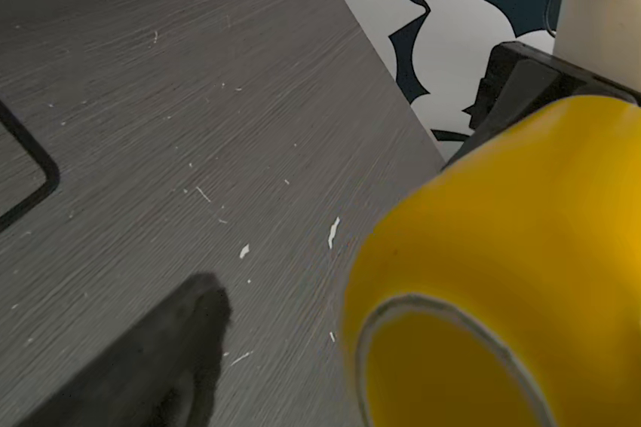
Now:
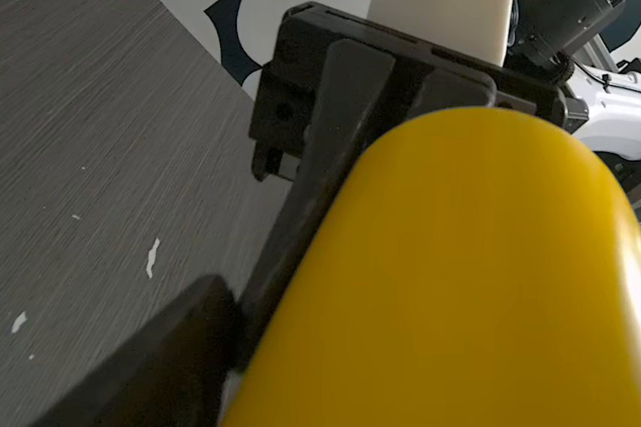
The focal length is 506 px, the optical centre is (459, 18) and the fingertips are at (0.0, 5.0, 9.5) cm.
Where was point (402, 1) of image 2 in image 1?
[574, 41]
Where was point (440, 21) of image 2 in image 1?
[602, 57]
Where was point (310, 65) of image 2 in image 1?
[504, 75]
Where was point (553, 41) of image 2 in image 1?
out of view
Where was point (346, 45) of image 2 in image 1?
[528, 63]
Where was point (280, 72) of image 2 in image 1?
[490, 81]
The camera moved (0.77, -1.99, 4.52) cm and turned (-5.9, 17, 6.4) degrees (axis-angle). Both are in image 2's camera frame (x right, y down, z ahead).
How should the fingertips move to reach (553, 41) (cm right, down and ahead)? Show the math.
In image 1: out of view, so can't triangulate
Estimated depth ~ 23.4 cm
Right of the camera = (x - centre x) * depth / focal length = (553 - 459) * 23.4 / 506 = 4.3 cm
Down from the camera = (y - centre y) * depth / focal length = (41 - 18) * 23.4 / 506 = 1.1 cm
Offset = (right, down, depth) - fingertips = (4.3, 1.1, 23.4) - (0.0, 5.0, 9.5) = (4.3, -3.9, 13.9) cm
Between the fingers? no
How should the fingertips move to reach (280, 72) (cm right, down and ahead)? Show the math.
In image 1: (490, 81)
Lens distortion: small
Corrected for the turn = (490, 81) rotated by (5.9, -17, -6.4) degrees = (342, 34)
Disparity in x = 342 - 280 = 62 px
Pixels from centre = 342 - 459 = -117 px
Depth = (focal length * move right - pixels from centre * move ahead) / disparity = (506 * 0.77 - (-117) * 4.52) / 62 = (389.62 - (-528.84)) / 62 = 918.46 / 62 = 14.8 cm
Right of the camera = (x - centre x) * depth / focal length = (280 - 459) * 14.8 / 506 = -5.2 cm
Down from the camera = (y - centre y) * depth / focal length = (72 - 18) * 14.8 / 506 = 1.6 cm
Offset = (right, down, depth) - fingertips = (-5.2, 1.6, 14.8) - (0.0, 5.0, 9.5) = (-5.2, -3.4, 5.3) cm
Between the fingers? no
